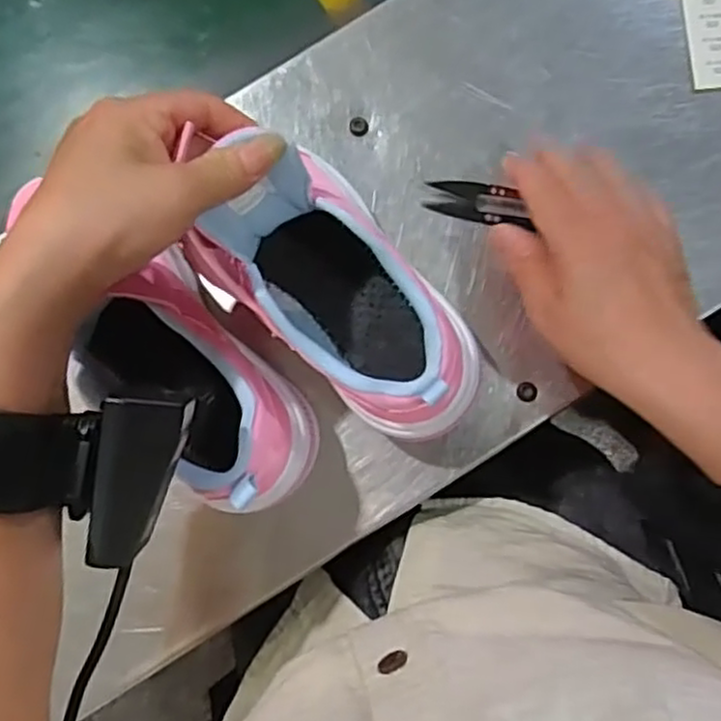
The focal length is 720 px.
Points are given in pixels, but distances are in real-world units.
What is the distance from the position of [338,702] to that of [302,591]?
172 millimetres

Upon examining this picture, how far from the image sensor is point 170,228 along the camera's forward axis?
0.930ft

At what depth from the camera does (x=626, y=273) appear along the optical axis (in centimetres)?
32.4

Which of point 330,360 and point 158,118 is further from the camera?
point 330,360

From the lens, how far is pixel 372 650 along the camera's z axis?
32.1cm

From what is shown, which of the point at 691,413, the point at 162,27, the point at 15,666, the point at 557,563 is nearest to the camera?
the point at 15,666

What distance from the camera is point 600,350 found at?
0.33m

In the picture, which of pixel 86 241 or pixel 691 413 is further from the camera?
pixel 691 413

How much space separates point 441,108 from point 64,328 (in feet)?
0.86

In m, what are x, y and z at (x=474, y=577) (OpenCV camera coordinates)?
(0.064, 0.120, 0.403)

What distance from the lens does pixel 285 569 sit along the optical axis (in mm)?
417

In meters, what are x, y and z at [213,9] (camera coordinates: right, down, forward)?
(-0.096, -0.230, 0.463)

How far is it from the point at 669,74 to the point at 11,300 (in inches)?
14.71

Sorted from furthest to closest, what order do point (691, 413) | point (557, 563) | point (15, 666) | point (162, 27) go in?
point (162, 27) > point (557, 563) > point (691, 413) > point (15, 666)

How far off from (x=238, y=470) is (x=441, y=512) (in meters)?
0.17

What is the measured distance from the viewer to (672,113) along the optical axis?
411 millimetres

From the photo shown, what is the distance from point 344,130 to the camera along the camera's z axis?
16.97 inches

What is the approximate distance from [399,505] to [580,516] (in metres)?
0.13

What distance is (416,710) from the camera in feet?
0.87

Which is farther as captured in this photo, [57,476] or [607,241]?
[607,241]

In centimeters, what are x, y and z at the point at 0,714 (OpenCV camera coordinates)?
(-12.3, 12.1, 25.7)

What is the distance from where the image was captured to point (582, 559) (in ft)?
1.33

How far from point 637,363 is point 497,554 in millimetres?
149
